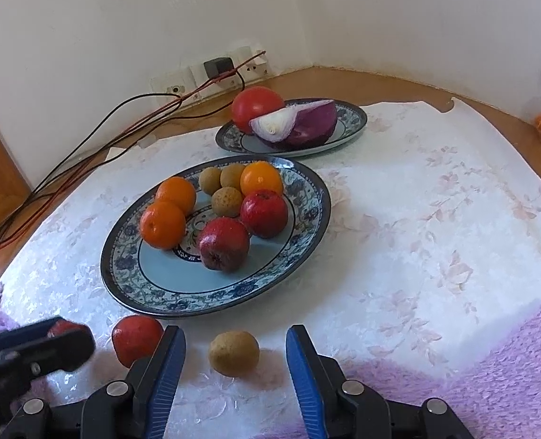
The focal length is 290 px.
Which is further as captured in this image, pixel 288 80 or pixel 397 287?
pixel 288 80

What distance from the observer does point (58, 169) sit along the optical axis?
0.483 metres

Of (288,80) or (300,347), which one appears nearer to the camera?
(300,347)

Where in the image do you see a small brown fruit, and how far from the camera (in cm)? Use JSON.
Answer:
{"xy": [235, 352], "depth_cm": 11.9}

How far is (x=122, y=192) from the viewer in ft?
1.049

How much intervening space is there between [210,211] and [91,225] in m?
0.152

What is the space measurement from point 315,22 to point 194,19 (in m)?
0.294

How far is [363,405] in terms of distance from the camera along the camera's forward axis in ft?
0.211

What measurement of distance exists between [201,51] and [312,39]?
29.4 cm

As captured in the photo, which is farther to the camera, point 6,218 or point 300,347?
point 6,218

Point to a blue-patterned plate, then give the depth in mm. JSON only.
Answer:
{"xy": [123, 271], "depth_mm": 188}

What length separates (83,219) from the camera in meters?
0.294

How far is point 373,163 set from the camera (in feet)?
0.832

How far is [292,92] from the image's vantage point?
0.516 m

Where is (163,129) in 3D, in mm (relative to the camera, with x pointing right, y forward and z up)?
(-195, 503, 175)

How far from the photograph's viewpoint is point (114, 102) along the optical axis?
1.648ft

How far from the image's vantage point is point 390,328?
13.2 cm

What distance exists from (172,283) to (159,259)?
0.031m

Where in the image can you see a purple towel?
(497, 394)

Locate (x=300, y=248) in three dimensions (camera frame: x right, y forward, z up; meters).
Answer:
(0.018, 0.174, -0.017)
